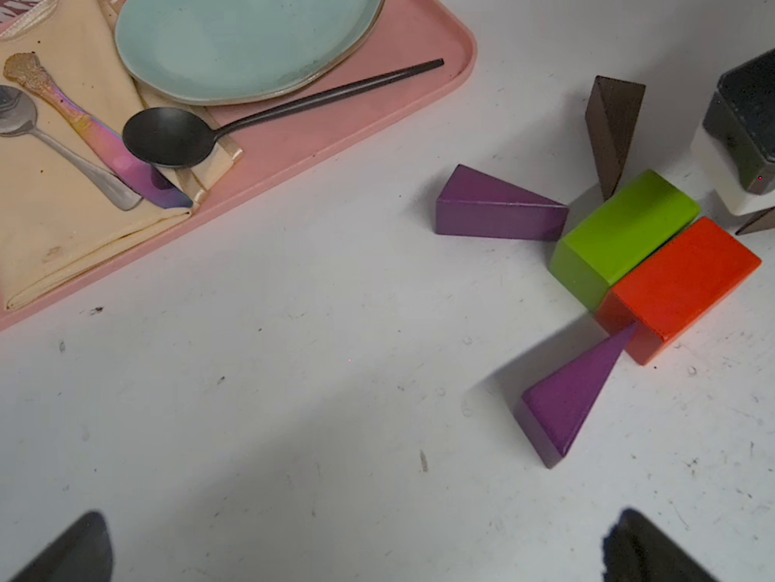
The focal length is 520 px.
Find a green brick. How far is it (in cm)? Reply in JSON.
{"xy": [646, 213], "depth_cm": 23.9}
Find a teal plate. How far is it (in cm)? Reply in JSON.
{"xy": [259, 6], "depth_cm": 39.1}
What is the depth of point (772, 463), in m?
0.208
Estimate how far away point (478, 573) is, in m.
0.203
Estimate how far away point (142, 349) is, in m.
0.272
